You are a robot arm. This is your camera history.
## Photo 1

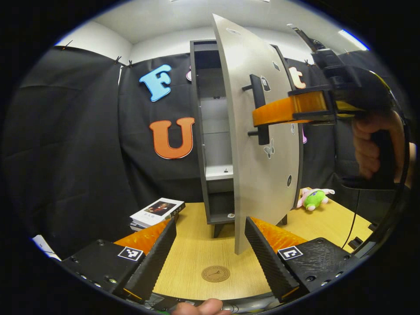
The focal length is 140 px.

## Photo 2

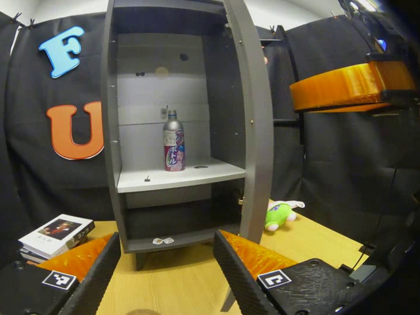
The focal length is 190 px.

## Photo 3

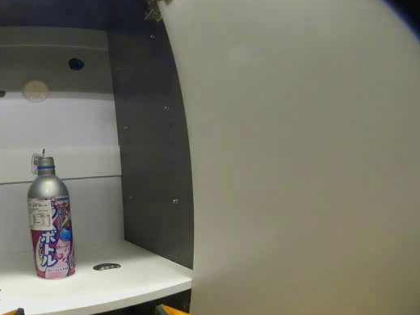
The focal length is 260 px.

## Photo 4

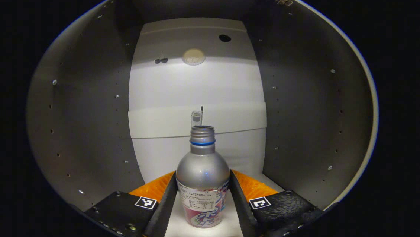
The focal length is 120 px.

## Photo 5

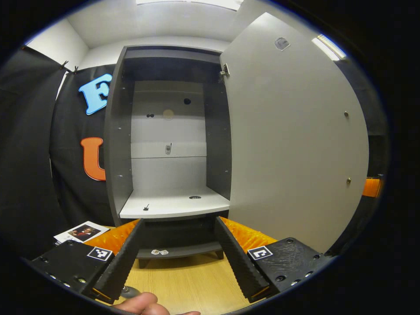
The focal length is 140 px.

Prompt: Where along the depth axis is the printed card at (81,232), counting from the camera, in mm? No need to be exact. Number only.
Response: 327

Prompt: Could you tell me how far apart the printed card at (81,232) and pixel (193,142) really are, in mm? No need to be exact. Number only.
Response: 711

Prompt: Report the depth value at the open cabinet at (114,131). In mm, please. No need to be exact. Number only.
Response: 294

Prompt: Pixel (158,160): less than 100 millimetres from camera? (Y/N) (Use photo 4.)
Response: N.

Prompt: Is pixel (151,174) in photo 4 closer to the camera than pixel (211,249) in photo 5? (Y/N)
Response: Y.

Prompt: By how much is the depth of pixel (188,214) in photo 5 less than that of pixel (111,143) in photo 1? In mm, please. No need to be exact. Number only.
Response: 394

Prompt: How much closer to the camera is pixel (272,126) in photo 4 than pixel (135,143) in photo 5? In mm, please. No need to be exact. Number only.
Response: 272

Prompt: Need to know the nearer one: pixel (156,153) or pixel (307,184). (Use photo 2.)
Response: pixel (156,153)

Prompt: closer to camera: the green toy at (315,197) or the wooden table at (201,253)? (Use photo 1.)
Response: wooden table

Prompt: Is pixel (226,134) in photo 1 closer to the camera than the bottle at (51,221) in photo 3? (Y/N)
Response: N.

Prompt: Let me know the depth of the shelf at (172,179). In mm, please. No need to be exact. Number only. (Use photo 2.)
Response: 453

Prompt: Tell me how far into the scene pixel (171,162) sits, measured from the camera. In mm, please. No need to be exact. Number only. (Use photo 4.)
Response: 244

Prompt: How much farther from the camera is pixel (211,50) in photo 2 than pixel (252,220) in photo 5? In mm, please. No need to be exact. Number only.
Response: 279

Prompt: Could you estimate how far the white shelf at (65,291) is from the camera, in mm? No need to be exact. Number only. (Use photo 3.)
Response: 233

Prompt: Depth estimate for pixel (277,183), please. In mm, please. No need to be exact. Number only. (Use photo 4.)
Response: 212

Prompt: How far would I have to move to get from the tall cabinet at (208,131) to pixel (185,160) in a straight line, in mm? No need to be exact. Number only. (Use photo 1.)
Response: 303

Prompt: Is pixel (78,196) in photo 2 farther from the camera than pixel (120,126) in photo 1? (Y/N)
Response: N.

